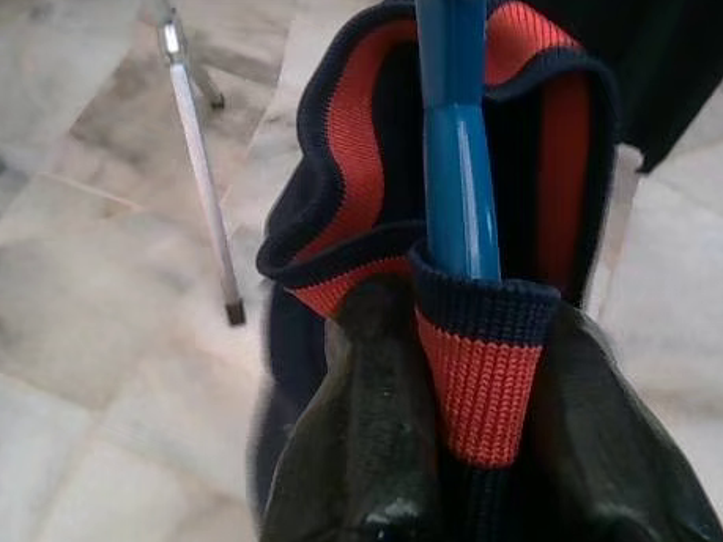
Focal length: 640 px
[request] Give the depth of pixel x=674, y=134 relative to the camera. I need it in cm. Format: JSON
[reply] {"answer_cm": 87.4}
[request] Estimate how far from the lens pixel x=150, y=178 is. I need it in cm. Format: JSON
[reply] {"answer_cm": 104.7}
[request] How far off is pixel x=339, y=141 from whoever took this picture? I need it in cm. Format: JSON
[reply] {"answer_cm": 9.9}
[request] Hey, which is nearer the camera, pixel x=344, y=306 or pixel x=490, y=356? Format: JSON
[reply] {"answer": "pixel x=490, y=356"}
